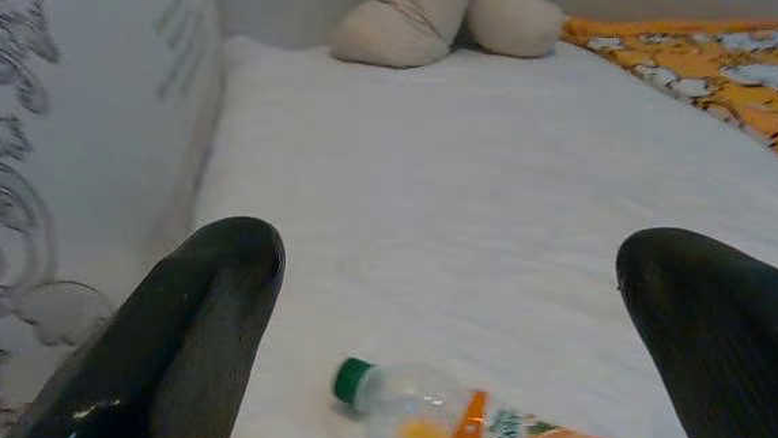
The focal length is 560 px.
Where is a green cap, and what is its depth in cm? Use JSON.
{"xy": [352, 372], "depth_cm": 36.7}
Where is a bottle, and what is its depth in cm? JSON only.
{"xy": [437, 427], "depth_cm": 35.4}
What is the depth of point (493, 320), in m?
0.461
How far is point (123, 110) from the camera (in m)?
0.400
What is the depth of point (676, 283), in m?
0.086
